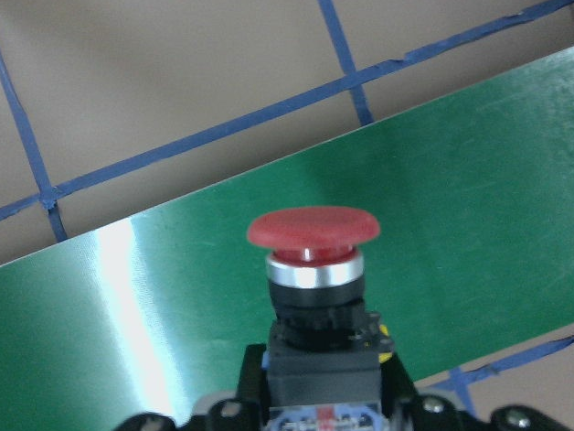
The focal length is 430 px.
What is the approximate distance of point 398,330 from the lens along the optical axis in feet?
0.819

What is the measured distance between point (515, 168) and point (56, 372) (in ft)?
0.970

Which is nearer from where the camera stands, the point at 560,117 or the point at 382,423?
the point at 382,423

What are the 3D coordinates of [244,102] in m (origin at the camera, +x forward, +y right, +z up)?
(0.316, -0.032, 0.084)

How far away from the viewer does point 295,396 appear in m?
0.134

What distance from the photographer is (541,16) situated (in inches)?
12.22

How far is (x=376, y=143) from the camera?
0.246 meters

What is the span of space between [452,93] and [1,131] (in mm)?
319

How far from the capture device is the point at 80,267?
9.88 inches

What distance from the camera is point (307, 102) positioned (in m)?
0.315

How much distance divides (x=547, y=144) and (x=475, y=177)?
1.81 inches

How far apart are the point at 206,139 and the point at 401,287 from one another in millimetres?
175

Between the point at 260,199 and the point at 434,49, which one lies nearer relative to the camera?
the point at 260,199

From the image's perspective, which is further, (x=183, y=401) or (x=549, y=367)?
(x=549, y=367)

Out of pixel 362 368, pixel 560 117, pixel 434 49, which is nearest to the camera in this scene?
pixel 362 368

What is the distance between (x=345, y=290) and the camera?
0.135 m

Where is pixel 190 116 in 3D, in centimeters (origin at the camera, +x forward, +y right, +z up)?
(31.7, -7.2, 7.4)

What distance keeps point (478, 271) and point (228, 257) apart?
0.147m

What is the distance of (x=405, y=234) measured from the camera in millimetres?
249

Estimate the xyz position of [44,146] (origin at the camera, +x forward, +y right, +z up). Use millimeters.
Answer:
(319, -182, 52)

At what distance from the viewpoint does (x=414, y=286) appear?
0.249 meters

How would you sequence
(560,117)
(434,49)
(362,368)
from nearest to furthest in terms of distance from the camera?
(362,368) < (560,117) < (434,49)

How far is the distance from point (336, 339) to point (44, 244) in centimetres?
27.2
